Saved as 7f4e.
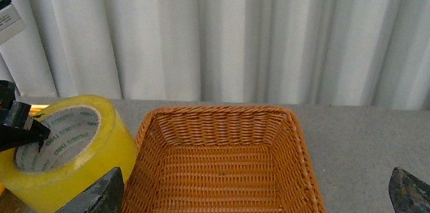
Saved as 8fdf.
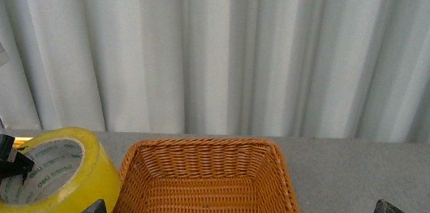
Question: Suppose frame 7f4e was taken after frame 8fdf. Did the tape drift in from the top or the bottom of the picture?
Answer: the bottom

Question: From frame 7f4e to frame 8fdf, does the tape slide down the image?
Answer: yes

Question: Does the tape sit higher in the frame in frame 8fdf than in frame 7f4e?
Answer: no

